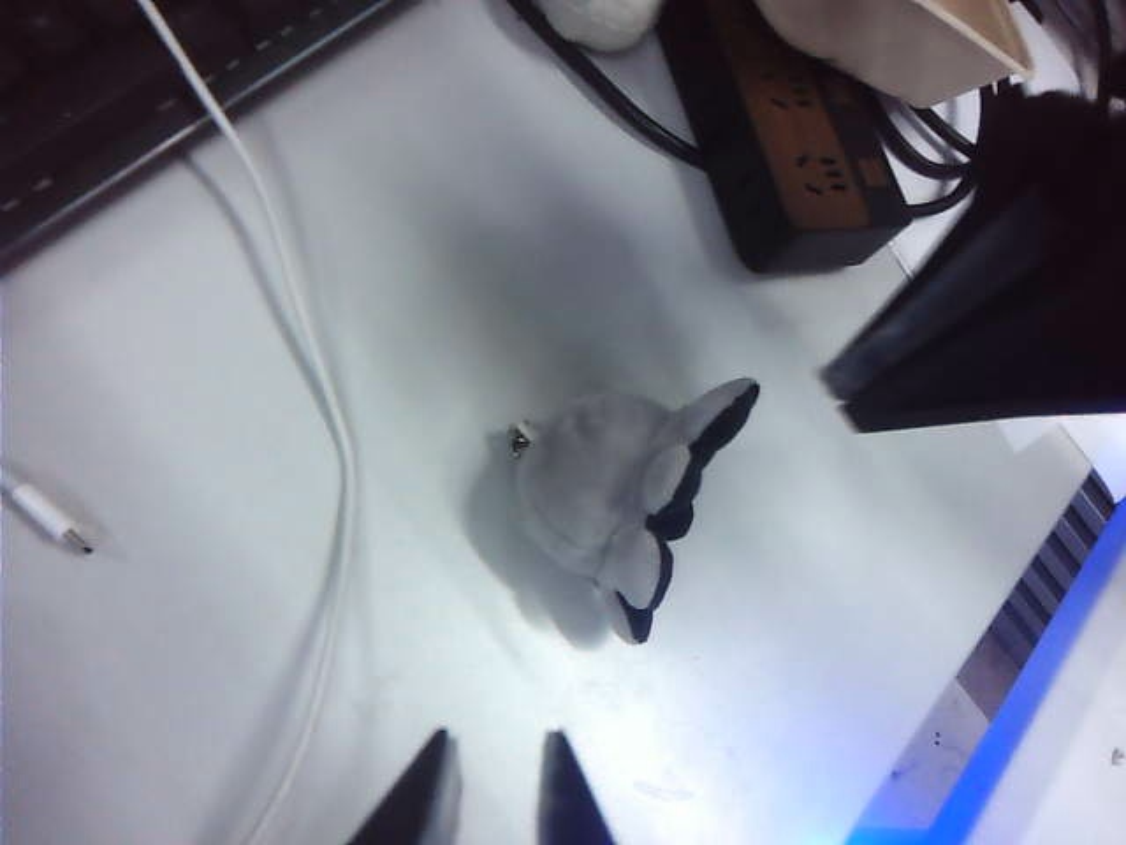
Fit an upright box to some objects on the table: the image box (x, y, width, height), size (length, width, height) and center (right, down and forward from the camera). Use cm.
white plush toy: [510, 378, 248, 265]; [8.4, 5.9, 6.5]; [1.5, 1.9, 26.0] cm

